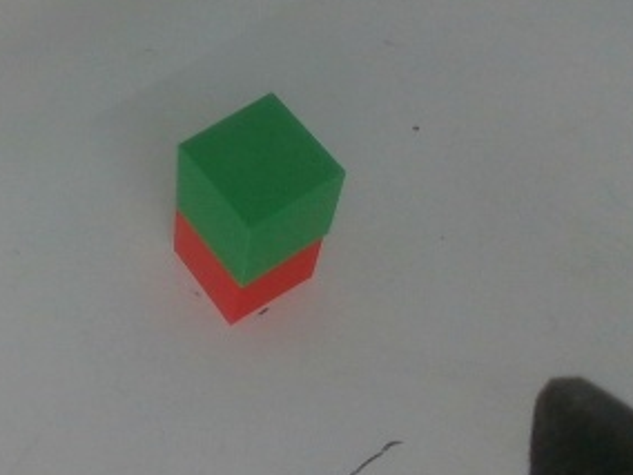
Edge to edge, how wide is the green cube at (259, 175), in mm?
66
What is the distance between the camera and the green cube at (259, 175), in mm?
404
